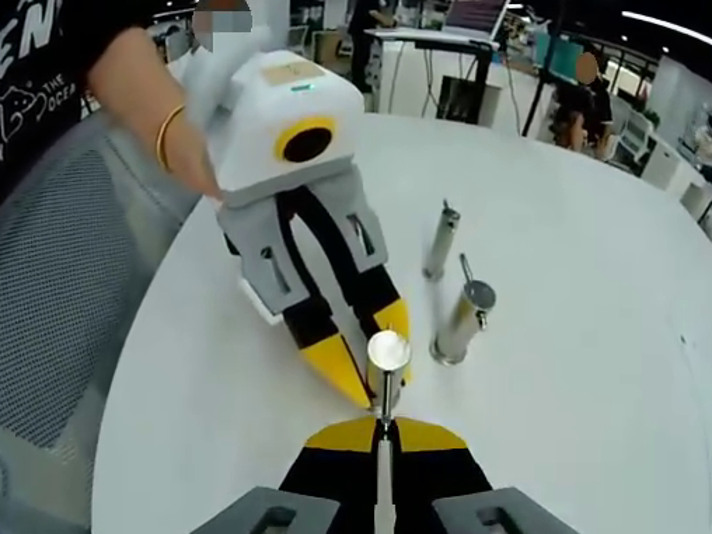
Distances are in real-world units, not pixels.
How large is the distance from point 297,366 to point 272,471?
71 mm

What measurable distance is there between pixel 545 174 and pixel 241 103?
1.521 feet

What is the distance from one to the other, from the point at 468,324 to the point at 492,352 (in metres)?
0.06

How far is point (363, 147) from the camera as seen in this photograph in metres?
0.39

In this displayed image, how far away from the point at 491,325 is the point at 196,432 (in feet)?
0.72

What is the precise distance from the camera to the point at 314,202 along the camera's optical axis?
0.16m

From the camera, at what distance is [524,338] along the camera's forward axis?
0.20 metres

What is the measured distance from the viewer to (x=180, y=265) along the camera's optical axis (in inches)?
9.43

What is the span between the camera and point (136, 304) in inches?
9.82

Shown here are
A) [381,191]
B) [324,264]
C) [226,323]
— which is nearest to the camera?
[226,323]

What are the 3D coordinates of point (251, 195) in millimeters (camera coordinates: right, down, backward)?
(-51, -35, -136)

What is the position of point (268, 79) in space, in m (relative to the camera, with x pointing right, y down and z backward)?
(-0.035, -0.074, -0.096)

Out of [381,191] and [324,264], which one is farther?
[381,191]

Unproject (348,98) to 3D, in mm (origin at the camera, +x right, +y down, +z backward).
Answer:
(-4, -68, -107)

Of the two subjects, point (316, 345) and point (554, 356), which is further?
point (554, 356)

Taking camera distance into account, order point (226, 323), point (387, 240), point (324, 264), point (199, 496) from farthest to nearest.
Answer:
point (387, 240)
point (324, 264)
point (226, 323)
point (199, 496)

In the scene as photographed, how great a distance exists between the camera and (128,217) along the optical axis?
23.8cm

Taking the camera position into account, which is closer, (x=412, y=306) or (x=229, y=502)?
(x=229, y=502)

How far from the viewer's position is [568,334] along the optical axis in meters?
0.20

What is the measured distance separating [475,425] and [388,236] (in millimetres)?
175

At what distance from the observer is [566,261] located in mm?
257

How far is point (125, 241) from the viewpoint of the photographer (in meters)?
0.23

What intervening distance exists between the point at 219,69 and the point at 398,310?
0.489 ft
